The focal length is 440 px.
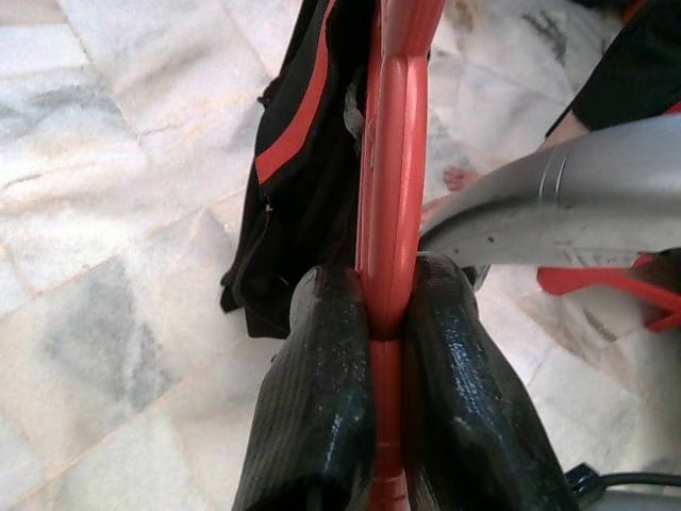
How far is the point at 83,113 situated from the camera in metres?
0.82

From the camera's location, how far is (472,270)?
436 millimetres

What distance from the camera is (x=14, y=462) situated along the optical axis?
61.7 centimetres

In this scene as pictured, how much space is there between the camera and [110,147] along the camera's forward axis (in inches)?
32.17

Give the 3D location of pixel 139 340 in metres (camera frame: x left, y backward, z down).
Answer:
(0.344, -0.715, 0.137)

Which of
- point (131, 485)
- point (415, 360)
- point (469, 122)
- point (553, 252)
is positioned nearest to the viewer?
point (415, 360)

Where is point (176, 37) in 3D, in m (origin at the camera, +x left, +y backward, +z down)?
(0.377, -0.943, -0.483)

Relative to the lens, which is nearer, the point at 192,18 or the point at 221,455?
the point at 221,455

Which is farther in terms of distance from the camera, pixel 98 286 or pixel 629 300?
pixel 629 300

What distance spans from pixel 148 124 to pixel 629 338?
1.17 metres

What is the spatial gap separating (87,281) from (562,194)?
730 millimetres

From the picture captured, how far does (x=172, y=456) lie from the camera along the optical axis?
673mm

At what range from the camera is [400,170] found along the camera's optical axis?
0.07 meters

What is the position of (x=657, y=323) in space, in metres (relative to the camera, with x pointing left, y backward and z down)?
(-0.760, -1.061, 0.161)

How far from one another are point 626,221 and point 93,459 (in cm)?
74.2

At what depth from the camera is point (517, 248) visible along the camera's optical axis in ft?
1.16

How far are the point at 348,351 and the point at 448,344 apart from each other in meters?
0.01

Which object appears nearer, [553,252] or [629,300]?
[553,252]

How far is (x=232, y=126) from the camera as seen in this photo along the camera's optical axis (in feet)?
2.98

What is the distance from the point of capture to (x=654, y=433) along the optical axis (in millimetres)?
956

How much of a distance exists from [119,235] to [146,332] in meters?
0.18

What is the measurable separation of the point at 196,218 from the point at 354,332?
80.8 cm

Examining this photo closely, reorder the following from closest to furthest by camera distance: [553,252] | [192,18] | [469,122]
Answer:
[553,252] < [192,18] < [469,122]
